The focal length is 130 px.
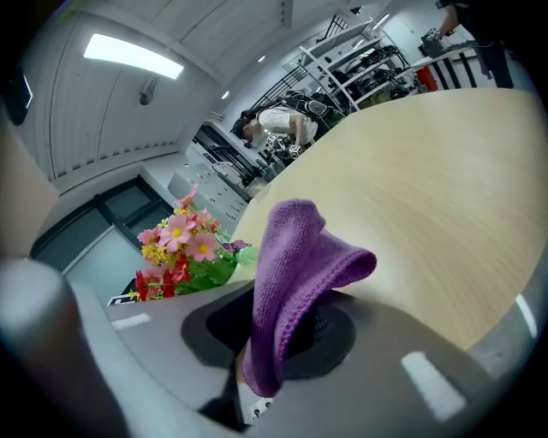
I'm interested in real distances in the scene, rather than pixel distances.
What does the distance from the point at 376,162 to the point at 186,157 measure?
3.87 m

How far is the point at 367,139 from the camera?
32.9cm

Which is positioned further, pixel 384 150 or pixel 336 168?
pixel 336 168

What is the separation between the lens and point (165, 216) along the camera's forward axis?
2040 millimetres

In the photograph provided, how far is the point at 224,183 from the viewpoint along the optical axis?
8.925ft

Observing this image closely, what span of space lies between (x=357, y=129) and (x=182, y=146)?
374.2 cm

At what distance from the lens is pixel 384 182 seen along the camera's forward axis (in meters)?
0.18

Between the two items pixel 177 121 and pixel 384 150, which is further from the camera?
pixel 177 121

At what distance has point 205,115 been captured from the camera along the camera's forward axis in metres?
2.31

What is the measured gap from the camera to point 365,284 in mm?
119

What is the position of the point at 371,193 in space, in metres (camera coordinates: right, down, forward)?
(0.181, -0.041, 0.200)

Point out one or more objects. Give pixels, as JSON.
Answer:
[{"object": "purple cloth", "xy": [295, 273]}]

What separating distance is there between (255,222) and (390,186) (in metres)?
0.50

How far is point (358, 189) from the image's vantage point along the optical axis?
235mm

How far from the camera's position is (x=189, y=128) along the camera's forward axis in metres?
2.43

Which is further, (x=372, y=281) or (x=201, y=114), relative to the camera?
(x=201, y=114)

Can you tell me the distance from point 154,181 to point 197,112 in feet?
5.95

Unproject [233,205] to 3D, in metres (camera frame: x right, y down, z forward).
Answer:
(-0.748, -0.205, 2.459)
